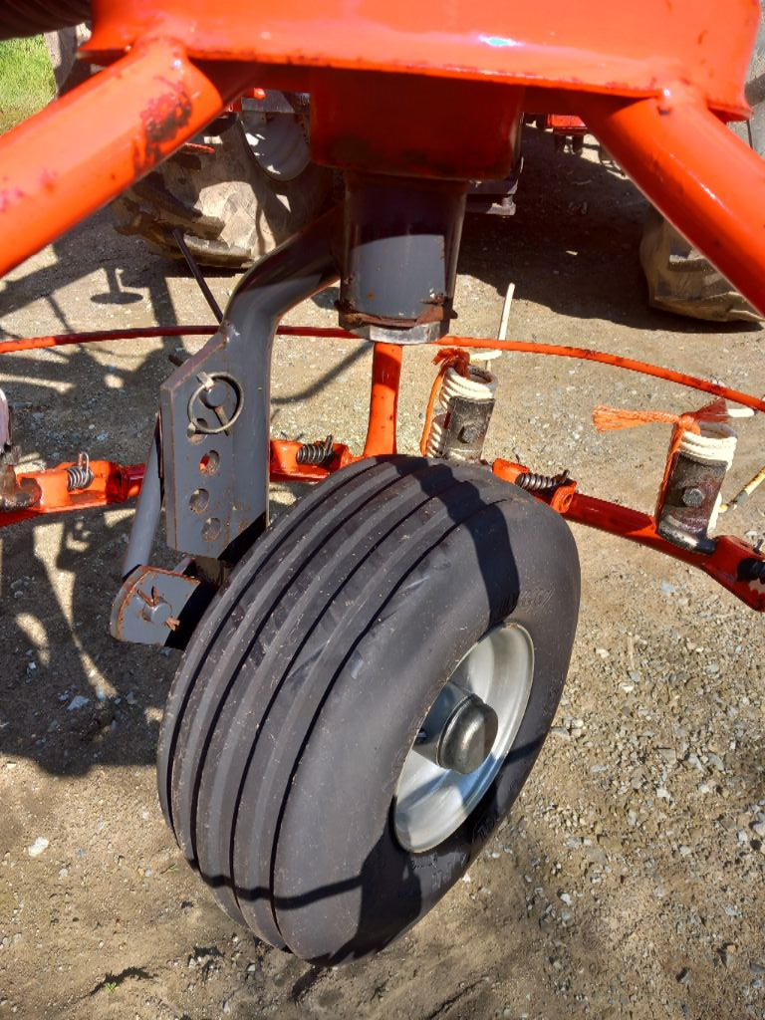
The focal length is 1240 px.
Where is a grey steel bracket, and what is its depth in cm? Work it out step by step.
Pixel: (236, 401)
Endpoints: (180, 549), (337, 209)
Size in the image = √((337 − 180)² + (549 − 209)²) = 374 px
Real size ≈ 32.9 cm
Depth = focal length × real size ÷ size in the image = 1240 × 32.9 ÷ 374 = 109.1 cm
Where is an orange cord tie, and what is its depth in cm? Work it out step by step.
Pixel: (663, 417)
Endpoints: (595, 426), (726, 418)
Size in the image = √((726 − 595)² + (426 − 418)²) = 131 px
Real size ≈ 14.6 cm
Depth = focal length × real size ÷ size in the image = 1240 × 14.6 ÷ 131 = 138.2 cm
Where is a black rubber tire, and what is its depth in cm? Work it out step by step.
Pixel: (355, 693)
Endpoints: (237, 918), (473, 469)
Size in the image = √((473 − 237)² + (918 − 469)²) = 507 px
Real size ≈ 41.3 cm
Depth = focal length × real size ÷ size in the image = 1240 × 41.3 ÷ 507 = 101.0 cm
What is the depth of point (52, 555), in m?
1.756
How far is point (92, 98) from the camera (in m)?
0.787
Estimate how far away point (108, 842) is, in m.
1.348
